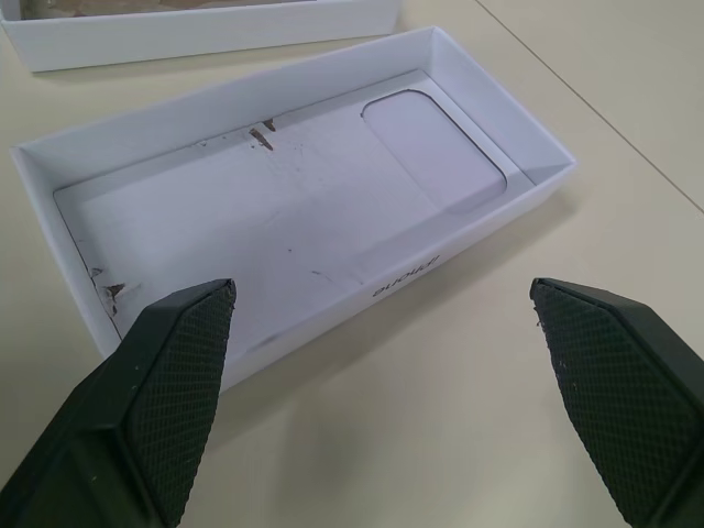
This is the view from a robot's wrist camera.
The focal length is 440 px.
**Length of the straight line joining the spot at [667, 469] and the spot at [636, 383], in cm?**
1.2 cm

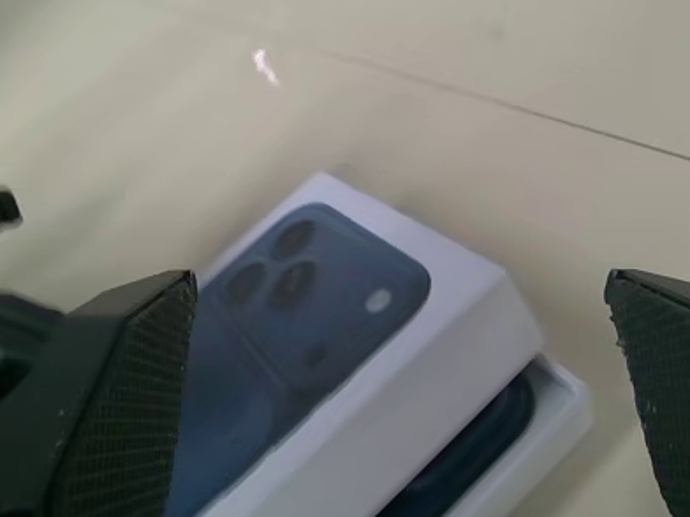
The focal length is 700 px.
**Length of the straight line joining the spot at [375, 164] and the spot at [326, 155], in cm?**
2.4 cm

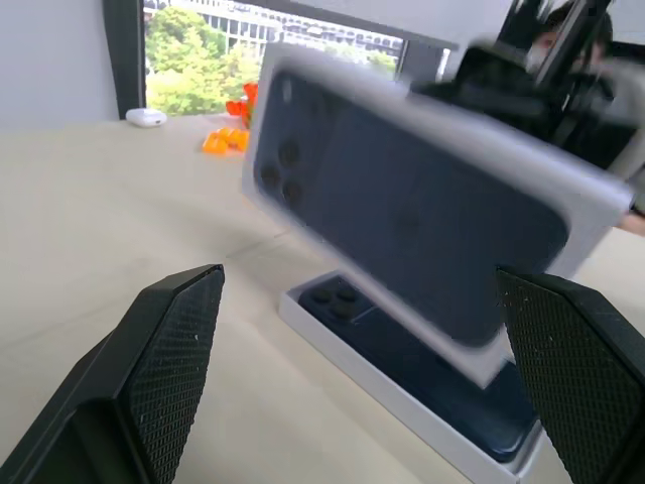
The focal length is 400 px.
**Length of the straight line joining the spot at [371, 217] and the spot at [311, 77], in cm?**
7.3 cm

